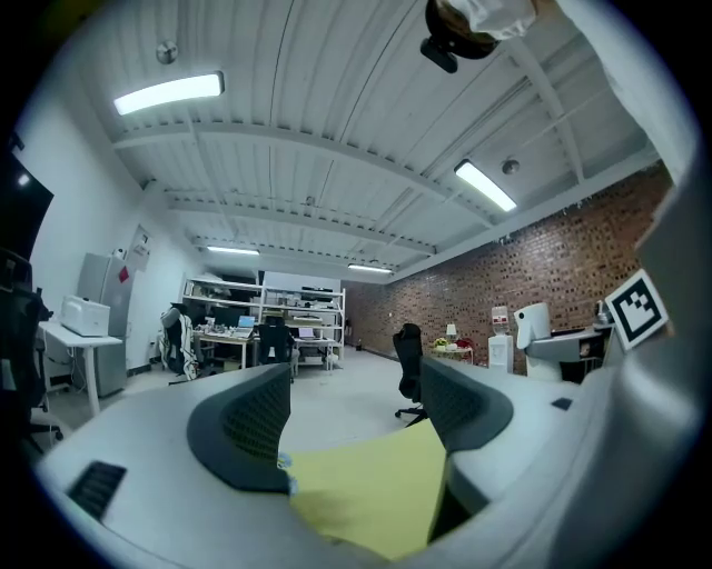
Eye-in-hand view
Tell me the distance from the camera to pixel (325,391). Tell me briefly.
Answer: Around 7.9 ft.
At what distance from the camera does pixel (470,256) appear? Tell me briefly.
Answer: 9.6 ft or so.
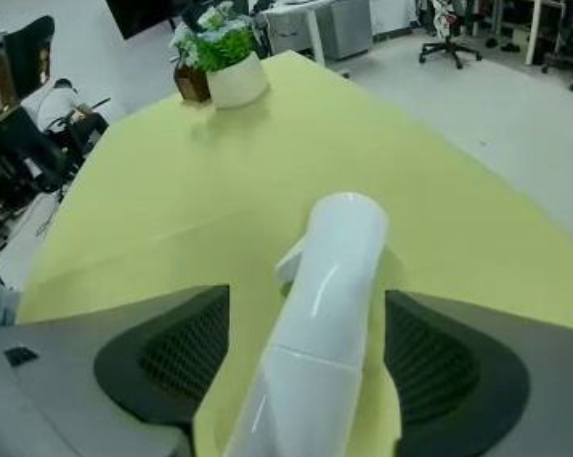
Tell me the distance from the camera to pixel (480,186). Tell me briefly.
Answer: Around 0.6 ft.
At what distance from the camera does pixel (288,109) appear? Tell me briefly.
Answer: 1.2 ft or so.
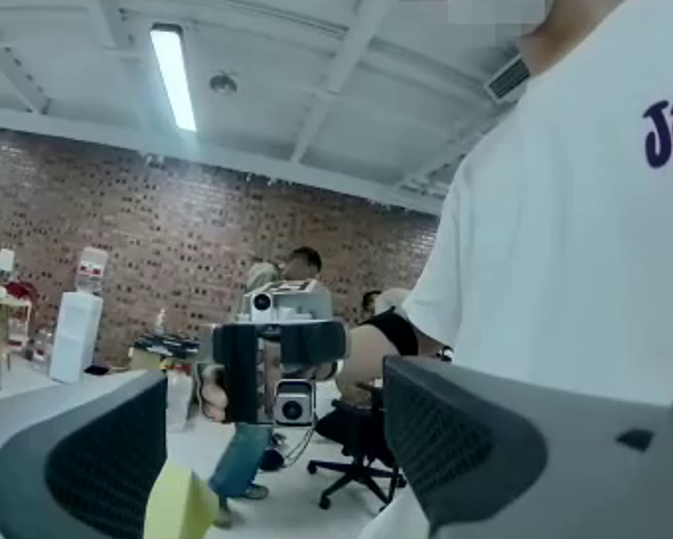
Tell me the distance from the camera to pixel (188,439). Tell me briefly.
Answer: Around 6.3 ft.
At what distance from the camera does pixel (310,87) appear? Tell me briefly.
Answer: 6.4 ft or so.
